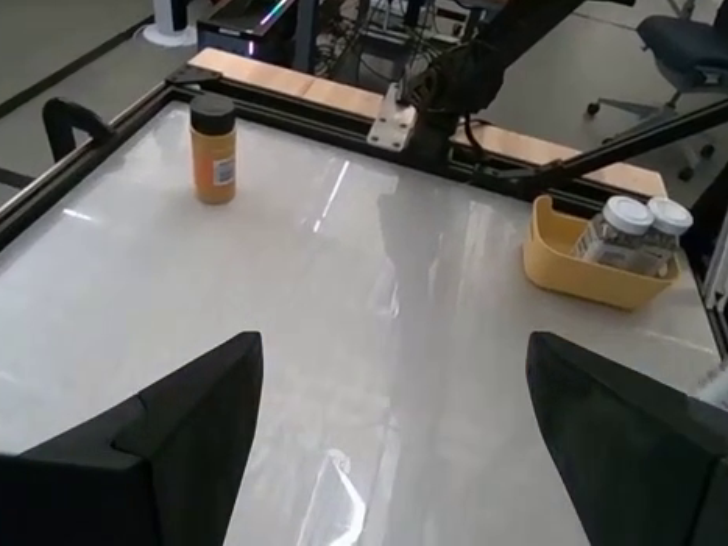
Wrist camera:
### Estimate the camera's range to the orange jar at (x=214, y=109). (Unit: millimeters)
Depth: 506 millimeters.

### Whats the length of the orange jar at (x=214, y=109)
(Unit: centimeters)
11.7 centimeters.

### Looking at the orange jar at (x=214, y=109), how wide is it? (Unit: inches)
1.7 inches, roughly.

